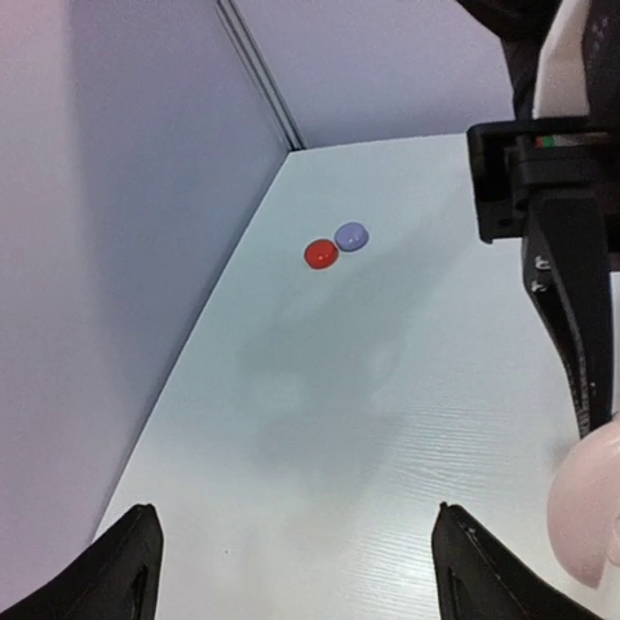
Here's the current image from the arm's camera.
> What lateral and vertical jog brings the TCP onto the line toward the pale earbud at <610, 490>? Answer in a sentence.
The move is 8.0cm to the right and 0.8cm up.
